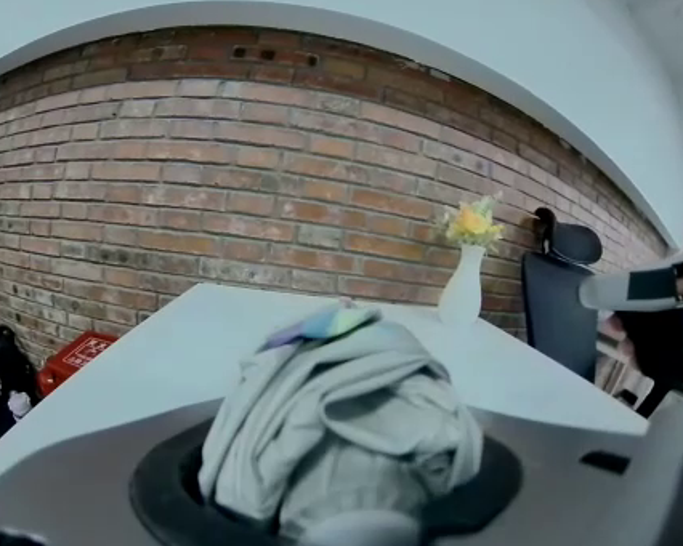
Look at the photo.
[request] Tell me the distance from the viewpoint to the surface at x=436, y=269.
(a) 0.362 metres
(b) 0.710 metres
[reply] (b) 0.710 metres
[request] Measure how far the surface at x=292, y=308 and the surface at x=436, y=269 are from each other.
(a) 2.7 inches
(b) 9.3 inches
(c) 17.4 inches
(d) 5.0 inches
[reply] (c) 17.4 inches
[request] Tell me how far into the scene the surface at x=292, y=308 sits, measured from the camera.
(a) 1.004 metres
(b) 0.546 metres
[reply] (b) 0.546 metres
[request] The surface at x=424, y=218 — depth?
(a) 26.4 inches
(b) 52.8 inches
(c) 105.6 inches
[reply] (a) 26.4 inches
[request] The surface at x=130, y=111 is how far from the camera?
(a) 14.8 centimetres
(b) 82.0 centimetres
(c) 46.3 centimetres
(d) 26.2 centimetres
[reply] (c) 46.3 centimetres
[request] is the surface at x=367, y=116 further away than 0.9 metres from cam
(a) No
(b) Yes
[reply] (a) No
